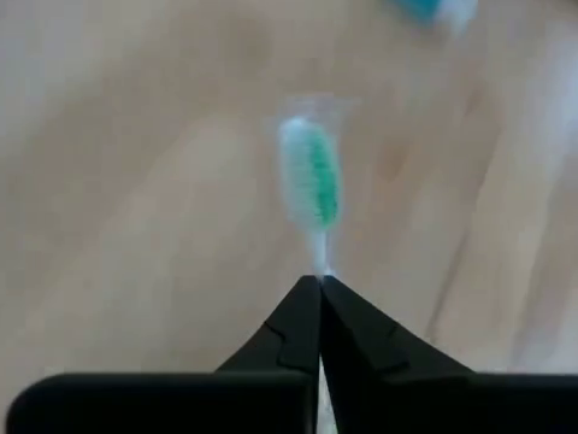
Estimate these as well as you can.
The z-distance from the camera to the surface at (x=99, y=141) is 6 inches.
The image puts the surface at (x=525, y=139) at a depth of 9 inches.
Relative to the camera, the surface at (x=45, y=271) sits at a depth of 5 inches.
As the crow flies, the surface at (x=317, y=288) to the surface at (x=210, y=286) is 2 inches.
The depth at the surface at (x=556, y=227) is 9 inches.
